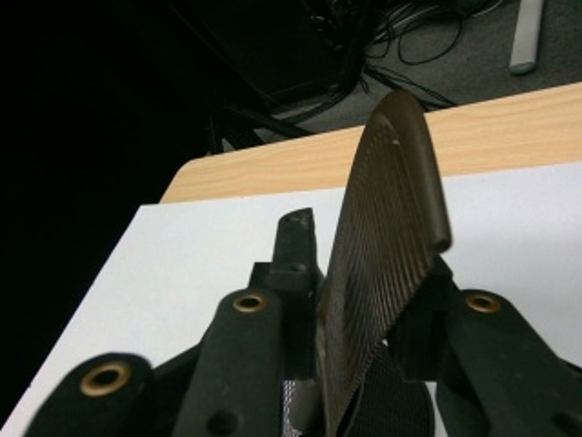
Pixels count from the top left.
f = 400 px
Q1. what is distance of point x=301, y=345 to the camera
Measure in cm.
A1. 8.0 centimeters

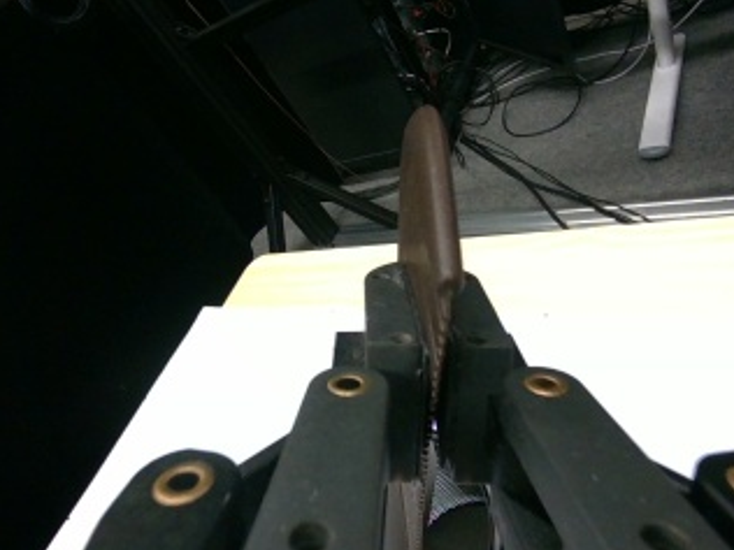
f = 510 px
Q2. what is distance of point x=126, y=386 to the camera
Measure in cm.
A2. 124.8 centimeters

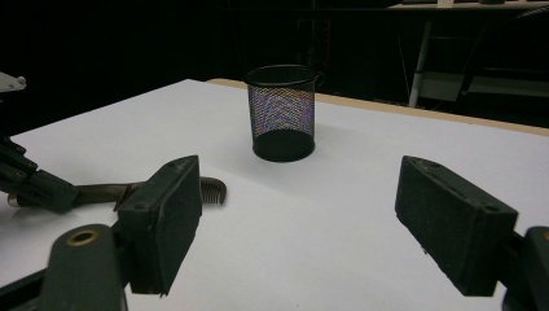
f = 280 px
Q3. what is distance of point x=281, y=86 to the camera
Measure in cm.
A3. 29.5 centimeters

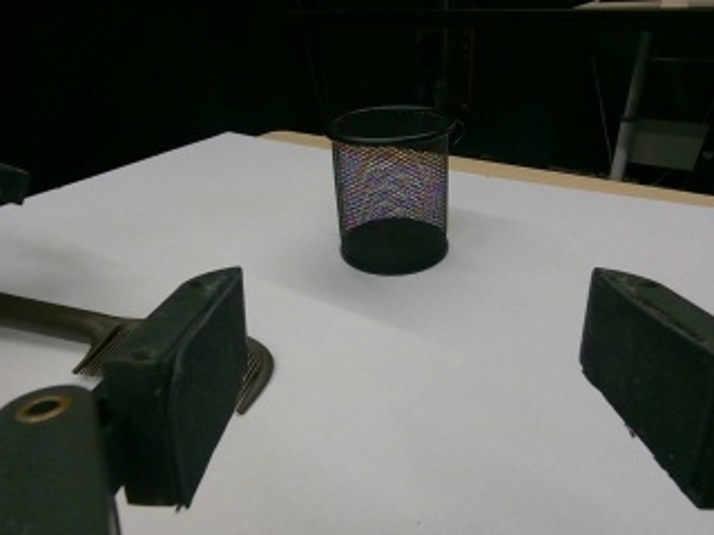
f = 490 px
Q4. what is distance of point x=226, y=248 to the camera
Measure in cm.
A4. 39.8 centimeters

